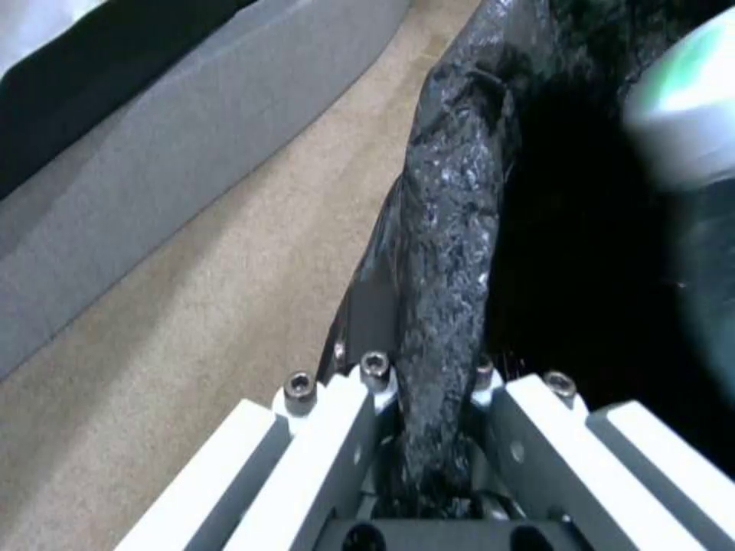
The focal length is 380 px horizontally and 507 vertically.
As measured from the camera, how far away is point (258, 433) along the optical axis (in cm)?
7.9

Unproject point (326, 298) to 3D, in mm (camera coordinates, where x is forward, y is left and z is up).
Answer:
(533, 59, -25)

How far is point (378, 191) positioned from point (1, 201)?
1.550 ft

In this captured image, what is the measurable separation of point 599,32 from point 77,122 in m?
0.458

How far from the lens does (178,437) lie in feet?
1.411

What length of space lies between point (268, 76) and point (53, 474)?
48.0cm

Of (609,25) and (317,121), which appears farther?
(317,121)

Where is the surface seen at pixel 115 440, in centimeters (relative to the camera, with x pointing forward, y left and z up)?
(42.4, 29.1, -14.3)

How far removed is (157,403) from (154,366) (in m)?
0.040

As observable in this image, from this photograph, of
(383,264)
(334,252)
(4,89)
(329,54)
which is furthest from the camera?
(329,54)

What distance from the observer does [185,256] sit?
0.553m

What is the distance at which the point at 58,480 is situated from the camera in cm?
40.1

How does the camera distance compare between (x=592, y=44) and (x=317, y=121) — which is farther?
(x=317, y=121)

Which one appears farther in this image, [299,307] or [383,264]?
[299,307]

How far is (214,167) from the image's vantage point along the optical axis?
57.7 centimetres

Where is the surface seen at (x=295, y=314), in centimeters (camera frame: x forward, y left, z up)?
(51.7, 9.9, -4.0)

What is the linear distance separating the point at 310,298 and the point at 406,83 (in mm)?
464

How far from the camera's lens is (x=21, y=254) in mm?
402

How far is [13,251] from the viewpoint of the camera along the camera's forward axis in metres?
0.394

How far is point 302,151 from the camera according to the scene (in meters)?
0.679

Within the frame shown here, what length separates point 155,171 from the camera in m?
0.497

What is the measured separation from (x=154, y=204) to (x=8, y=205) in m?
0.161

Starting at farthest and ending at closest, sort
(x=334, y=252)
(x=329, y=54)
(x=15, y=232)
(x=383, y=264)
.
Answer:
(x=329, y=54) → (x=334, y=252) → (x=15, y=232) → (x=383, y=264)
